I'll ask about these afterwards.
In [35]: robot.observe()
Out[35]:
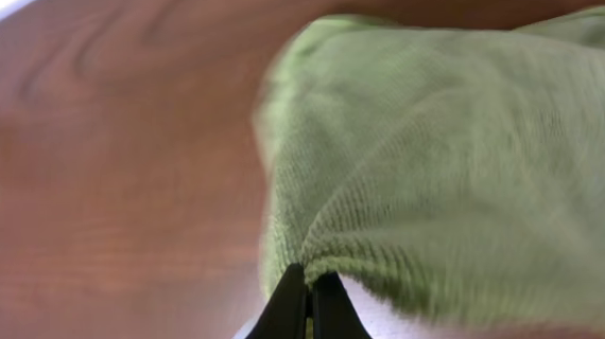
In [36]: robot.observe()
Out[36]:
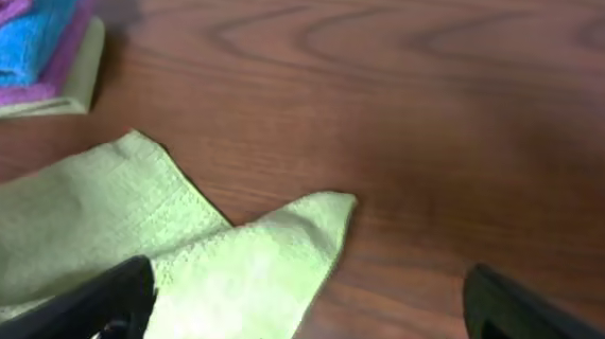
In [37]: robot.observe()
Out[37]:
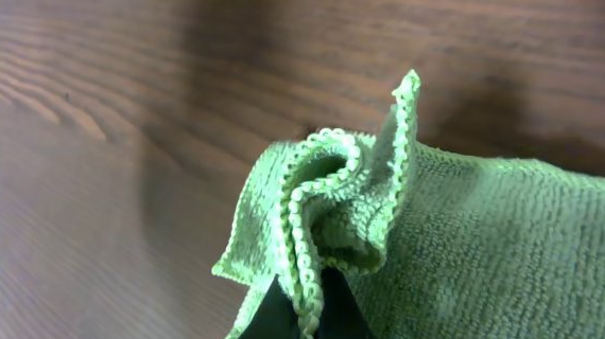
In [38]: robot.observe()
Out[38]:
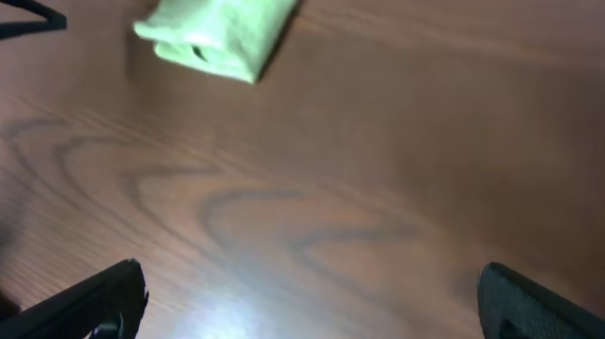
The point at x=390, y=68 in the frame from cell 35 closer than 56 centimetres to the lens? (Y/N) Y
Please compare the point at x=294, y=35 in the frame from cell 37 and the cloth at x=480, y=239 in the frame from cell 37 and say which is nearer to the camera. cloth at x=480, y=239 in the frame from cell 37
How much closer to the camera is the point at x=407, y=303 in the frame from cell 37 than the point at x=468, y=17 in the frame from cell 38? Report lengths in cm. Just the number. 21.1
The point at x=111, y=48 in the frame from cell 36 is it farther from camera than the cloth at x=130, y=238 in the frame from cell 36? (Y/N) Y
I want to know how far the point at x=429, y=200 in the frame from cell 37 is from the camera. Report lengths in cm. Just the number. 12.7
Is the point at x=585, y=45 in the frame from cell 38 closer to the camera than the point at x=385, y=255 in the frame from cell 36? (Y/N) N
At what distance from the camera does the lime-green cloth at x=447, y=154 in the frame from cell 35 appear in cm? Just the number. 22.6
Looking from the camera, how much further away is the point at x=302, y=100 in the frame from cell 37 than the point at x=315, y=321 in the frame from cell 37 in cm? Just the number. 9.7
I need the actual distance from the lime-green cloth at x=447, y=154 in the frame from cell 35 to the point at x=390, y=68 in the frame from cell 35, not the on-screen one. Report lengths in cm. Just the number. 7.4
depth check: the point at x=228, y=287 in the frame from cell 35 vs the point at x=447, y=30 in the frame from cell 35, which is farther point at x=228, y=287 in the frame from cell 35
